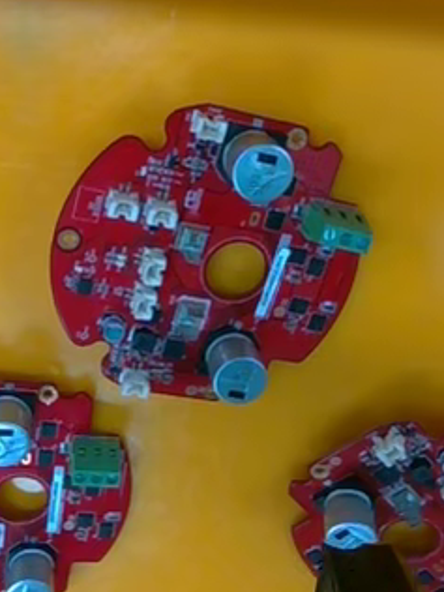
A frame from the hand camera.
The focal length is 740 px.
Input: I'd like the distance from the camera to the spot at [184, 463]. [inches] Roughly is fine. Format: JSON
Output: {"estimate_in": 10}
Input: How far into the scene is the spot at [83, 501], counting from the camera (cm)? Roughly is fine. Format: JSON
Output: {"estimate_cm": 26}
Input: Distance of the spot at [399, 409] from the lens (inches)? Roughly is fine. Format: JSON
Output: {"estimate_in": 10}
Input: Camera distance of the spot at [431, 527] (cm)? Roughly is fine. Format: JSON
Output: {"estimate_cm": 26}
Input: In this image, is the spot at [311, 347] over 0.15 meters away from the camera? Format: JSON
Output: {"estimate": true}
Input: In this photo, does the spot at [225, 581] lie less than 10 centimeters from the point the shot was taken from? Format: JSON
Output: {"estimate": false}
